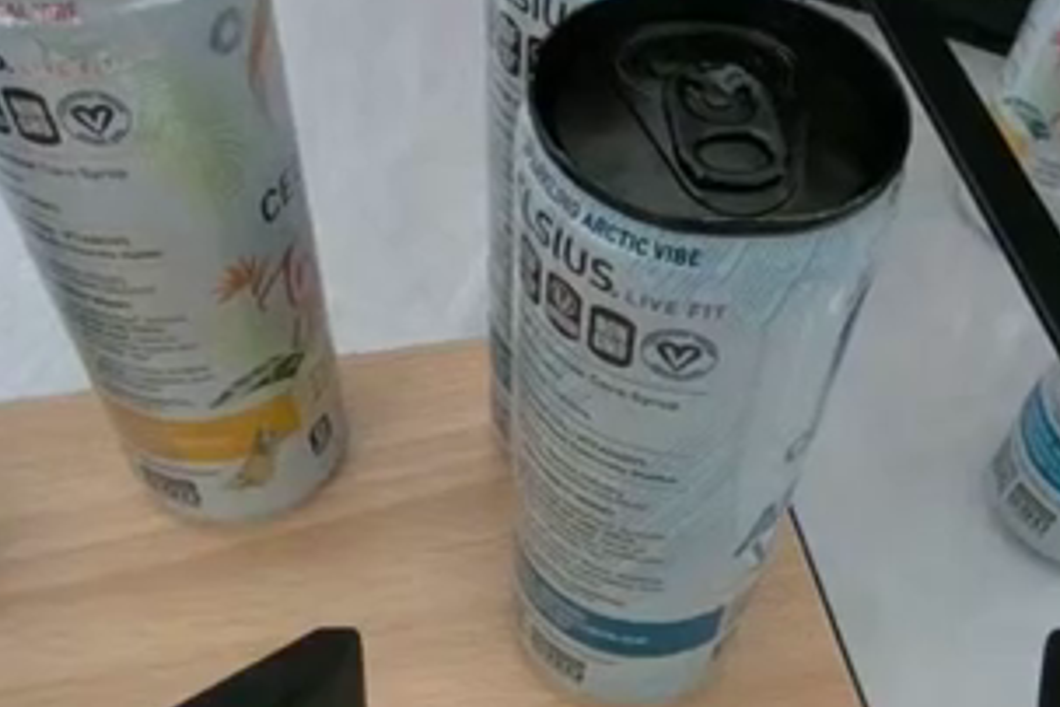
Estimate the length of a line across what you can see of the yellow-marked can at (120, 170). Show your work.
Actual size ≈ 5.3 cm
Opposite edges: (0, 196), (294, 134)
Size in pixels = √((294 − 0)² + (196 − 134)²) = 300 px
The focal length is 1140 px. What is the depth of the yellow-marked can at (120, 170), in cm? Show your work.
Distance = focal length × actual size / size in pixels = 1140 × 5.3 / 300 = 20.1 cm
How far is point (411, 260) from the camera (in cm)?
41.1
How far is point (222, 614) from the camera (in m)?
0.279
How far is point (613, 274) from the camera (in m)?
0.153
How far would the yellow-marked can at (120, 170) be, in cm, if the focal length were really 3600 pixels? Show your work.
Distance = focal length × actual size / size in pixels = 3600 × 5.3 / 300 = 63.6 cm
